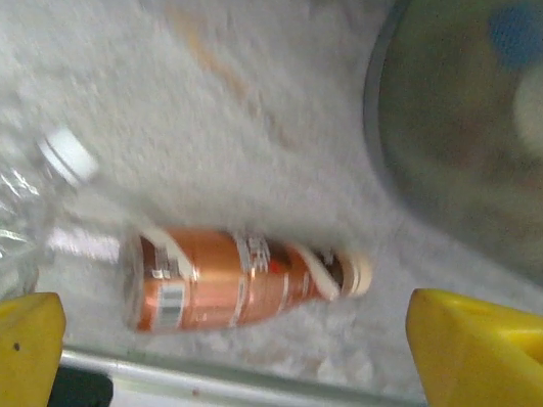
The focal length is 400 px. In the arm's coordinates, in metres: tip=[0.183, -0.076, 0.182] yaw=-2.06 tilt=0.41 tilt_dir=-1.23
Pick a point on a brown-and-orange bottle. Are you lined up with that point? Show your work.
Brown-and-orange bottle: at (189, 278)
Where the gripper would land: (158, 180)
Error right in the image: about 0.009 m
Error up in the image: about -0.042 m
Image right, in the arm's axes = (cos(yaw), sin(yaw)) = (cos(-2.06), sin(-2.06)) = (-0.470, -0.883)
Image up, in the arm's axes = (-sin(yaw), cos(yaw)) = (0.883, -0.470)
Move = error right * image right + error up * image up = 0.009 * (-0.470, -0.883) + (-0.042) * (0.883, -0.470) = (-0.041, 0.012) m
Target = tip + move = (0.183, -0.076) + (-0.041, 0.012) = (0.142, -0.064) m
Distance to move = sqrt((-0.041)^2 + 0.012^2) = 0.043 m
Lined up (within 0.02 m)? 0.043 >= 0.02, so no
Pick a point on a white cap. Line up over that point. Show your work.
White cap: at (62, 150)
Where the gripper would land: (158, 180)
Error right in the image: about -0.053 m
Error up in the image: about 0.024 m
Image right, in the arm's axes = (cos(yaw), sin(yaw)) = (cos(-2.06), sin(-2.06)) = (-0.470, -0.883)
Image up, in the arm's axes = (-sin(yaw), cos(yaw)) = (0.883, -0.470)
Move = error right * image right + error up * image up = -0.053 * (-0.470, -0.883) + 0.024 * (0.883, -0.470) = (0.046, 0.036) m
Target = tip + move = (0.183, -0.076) + (0.046, 0.036) = (0.229, -0.040) m
Distance to move = sqrt(0.046^2 + 0.036^2) = 0.058 m
Lined up already (within 0.02 m)? 0.058 >= 0.02, so no
